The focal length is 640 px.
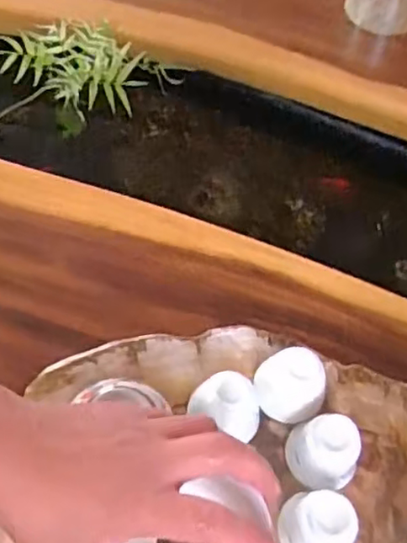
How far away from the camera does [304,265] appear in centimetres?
61.2

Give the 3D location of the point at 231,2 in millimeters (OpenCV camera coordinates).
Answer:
(39, -377, 901)

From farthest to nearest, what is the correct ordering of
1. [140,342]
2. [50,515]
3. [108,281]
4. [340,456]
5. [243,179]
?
[243,179], [108,281], [140,342], [340,456], [50,515]

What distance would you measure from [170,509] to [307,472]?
0.567ft

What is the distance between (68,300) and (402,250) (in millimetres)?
391

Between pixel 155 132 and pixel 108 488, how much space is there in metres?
0.61

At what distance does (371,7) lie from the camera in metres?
0.78

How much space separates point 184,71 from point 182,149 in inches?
3.90

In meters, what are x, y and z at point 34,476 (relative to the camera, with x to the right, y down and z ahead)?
(-0.080, 0.097, 0.298)

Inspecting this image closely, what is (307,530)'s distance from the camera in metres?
0.41

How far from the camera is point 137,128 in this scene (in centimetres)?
84.1

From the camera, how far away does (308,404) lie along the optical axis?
1.521ft

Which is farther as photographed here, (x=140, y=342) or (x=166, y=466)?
(x=140, y=342)

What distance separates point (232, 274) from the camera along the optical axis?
23.69 inches

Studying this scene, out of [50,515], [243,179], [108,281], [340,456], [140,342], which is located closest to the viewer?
[50,515]

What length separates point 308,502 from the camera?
420 millimetres

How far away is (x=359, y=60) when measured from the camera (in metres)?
0.82

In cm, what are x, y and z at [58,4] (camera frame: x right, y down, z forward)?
(-18.3, -33.5, 79.9)

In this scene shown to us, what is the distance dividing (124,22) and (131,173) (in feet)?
0.62

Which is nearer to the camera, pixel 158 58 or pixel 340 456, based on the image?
pixel 340 456

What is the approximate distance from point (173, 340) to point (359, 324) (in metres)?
0.19

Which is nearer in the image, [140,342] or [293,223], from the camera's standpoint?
[140,342]

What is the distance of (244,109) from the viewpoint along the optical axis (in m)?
0.83
